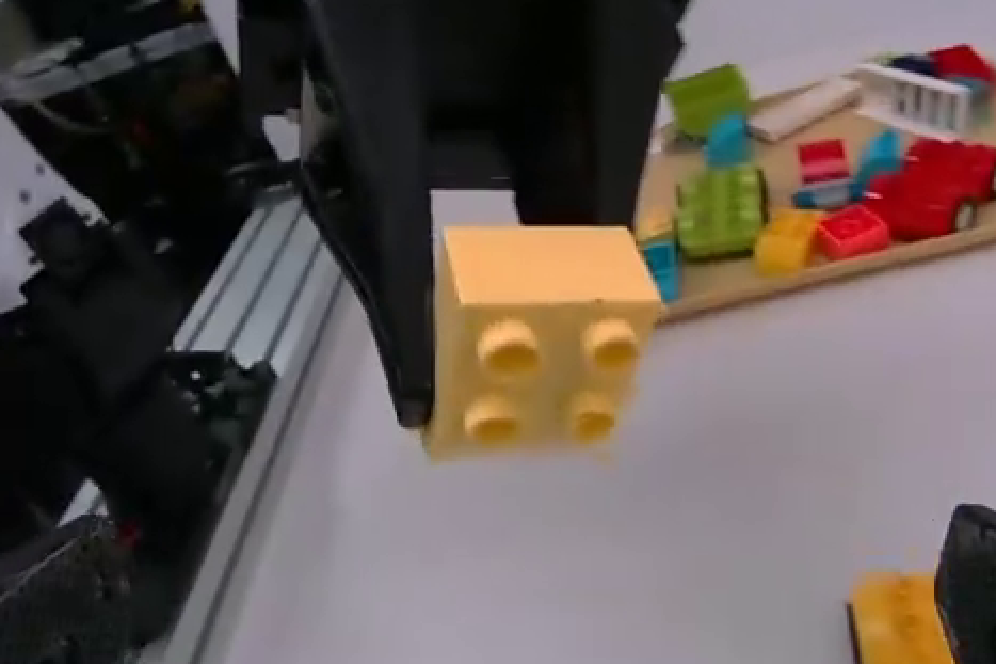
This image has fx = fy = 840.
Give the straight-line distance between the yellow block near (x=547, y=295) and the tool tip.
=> Around 1.6in to the yellow block near (x=547, y=295).
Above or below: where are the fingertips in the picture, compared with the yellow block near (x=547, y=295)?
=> The fingertips appear below the yellow block near (x=547, y=295) in the picture.
